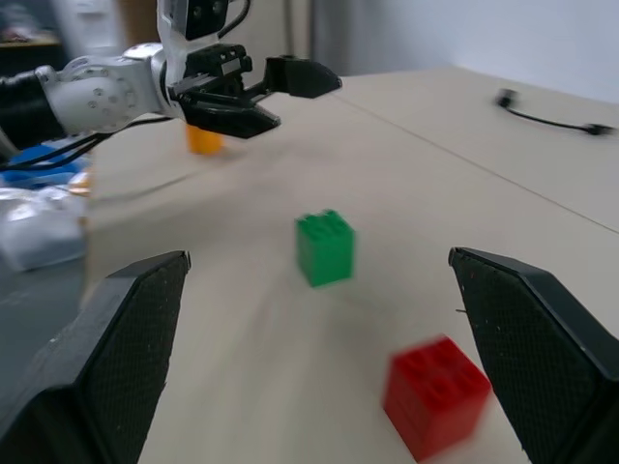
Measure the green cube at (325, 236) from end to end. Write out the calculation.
Actual span ≈ 5.0 cm
Edge pixels: (325, 211), (325, 283)
Span in the image = 283 - 211 = 72 px
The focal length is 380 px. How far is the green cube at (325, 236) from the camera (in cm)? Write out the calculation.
Depth = focal length · actual span / span in the image = 380 · 5.0 / 72 = 26.4 cm
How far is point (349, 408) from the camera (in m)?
0.186
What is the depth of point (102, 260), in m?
0.291
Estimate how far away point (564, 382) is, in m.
0.062
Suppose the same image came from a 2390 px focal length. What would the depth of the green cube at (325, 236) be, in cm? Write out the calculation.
Depth = focal length · actual span / span in the image = 2390 · 5.0 / 72 = 166.0 cm
